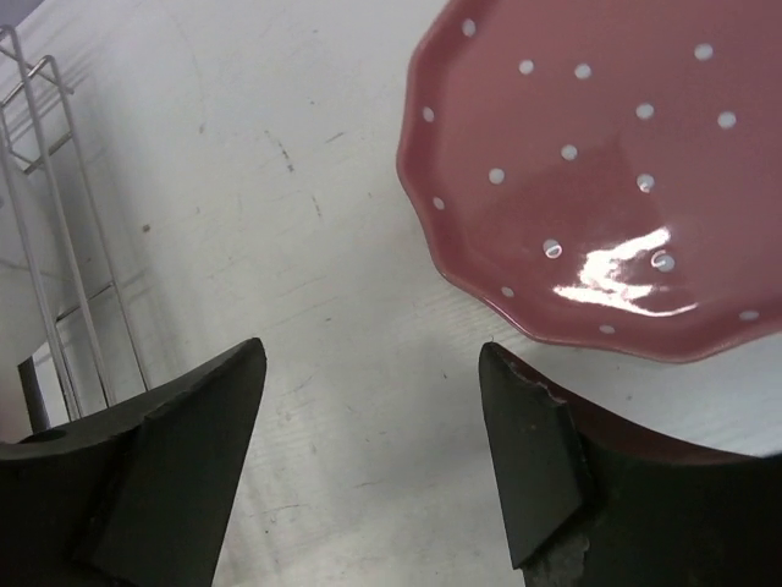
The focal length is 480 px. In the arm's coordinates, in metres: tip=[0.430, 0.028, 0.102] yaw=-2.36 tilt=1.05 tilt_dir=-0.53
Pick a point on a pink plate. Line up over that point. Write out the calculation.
Pink plate: at (590, 164)
Going straight down, the gripper lands at: (451, 354)
Offset right in the picture ≈ 0.065 m
Offset up in the picture ≈ 0.081 m
Picture right, in the arm's axes = (cos(yaw), sin(yaw)) = (cos(-2.36), sin(-2.36)) = (-0.710, -0.704)
Picture up, in the arm's axes = (-sin(yaw), cos(yaw)) = (0.704, -0.710)
Move = offset right * picture right + offset up * picture up = 0.065 * (-0.710, -0.704) + 0.081 * (0.704, -0.710) = (0.011, -0.103) m
New position = tip + move = (0.430, 0.028) + (0.011, -0.103) = (0.441, -0.075) m
Length of the move = sqrt(0.011^2 + (-0.103)^2) = 0.104 m
Lined up already (within 0.02 m)? 0.104 >= 0.02, so no
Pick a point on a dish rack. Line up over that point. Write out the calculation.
Dish rack: at (44, 70)
Going straight down, the gripper lands at: (451, 354)
Offset right in the picture ≈ -0.312 m
Offset up in the picture ≈ 0.210 m
Picture right, in the arm's axes = (cos(yaw), sin(yaw)) = (cos(-2.36), sin(-2.36)) = (-0.710, -0.704)
Picture up, in the arm's axes = (-sin(yaw), cos(yaw)) = (0.704, -0.710)
Move = offset right * picture right + offset up * picture up = -0.312 * (-0.710, -0.704) + 0.210 * (0.704, -0.710) = (0.369, 0.071) m
New position = tip + move = (0.430, 0.028) + (0.369, 0.071) = (0.799, 0.099) m
Length of the move = sqrt(0.369^2 + 0.071^2) = 0.376 m
Lined up already (within 0.02 m)? 0.376 >= 0.02, so no
